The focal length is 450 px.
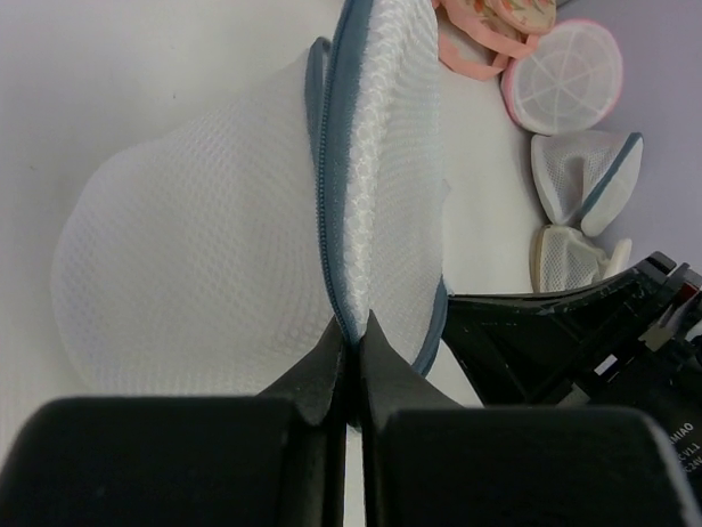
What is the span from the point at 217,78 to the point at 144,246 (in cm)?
15.6

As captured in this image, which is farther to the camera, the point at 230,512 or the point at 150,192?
the point at 150,192

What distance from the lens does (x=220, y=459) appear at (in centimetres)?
3.2

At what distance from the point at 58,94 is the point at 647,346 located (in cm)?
30.9

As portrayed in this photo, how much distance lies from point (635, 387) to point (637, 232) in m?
0.601

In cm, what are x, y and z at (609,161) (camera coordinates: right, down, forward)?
(32.9, -13.0, 56.1)

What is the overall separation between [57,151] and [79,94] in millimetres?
38

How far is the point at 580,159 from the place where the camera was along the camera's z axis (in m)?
0.575

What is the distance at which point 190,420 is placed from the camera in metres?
0.034

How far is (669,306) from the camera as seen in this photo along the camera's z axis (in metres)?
0.169

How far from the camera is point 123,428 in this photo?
0.110 ft

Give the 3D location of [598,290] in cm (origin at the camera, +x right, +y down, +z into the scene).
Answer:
(10.3, 1.1, 18.2)

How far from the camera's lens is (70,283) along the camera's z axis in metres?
0.221

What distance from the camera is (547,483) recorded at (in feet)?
0.099

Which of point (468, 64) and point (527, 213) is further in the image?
point (527, 213)

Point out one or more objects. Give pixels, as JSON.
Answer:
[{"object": "bag", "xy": [213, 240]}]

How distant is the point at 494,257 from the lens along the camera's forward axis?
541mm

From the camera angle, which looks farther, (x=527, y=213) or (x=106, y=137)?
(x=527, y=213)
